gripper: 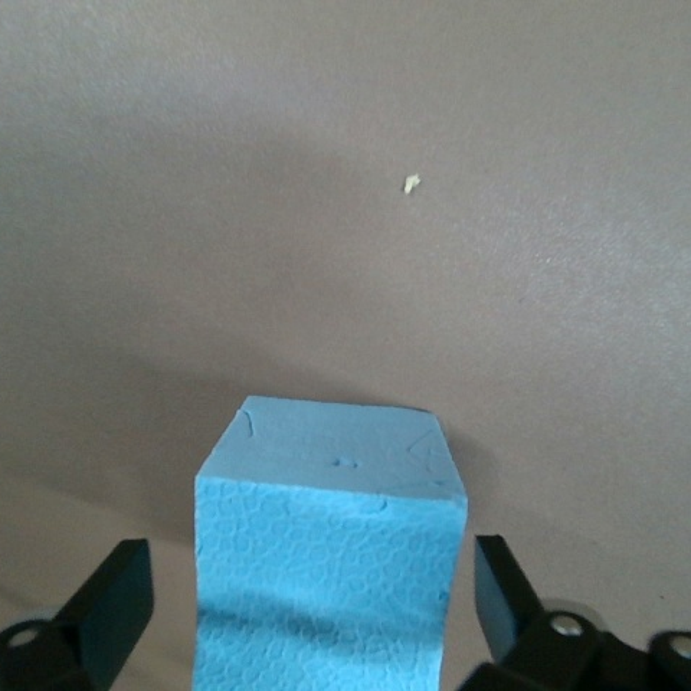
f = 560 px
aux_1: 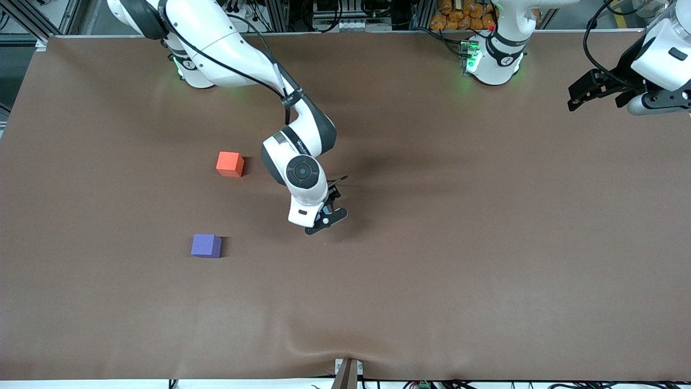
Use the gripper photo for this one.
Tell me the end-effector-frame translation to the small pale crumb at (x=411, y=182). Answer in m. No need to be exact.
right 0.03, then up 0.11, then forward 0.00
